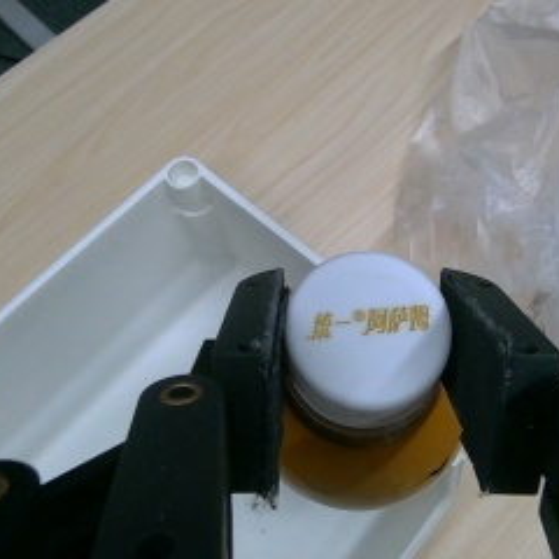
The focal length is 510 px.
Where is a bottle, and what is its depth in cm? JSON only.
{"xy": [371, 425], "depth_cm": 8.5}
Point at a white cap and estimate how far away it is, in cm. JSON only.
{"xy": [369, 331], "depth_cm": 8.7}
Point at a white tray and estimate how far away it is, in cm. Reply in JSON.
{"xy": [26, 399], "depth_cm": 27.3}
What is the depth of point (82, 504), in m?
0.06
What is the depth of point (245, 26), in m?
0.40
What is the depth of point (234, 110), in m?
0.37
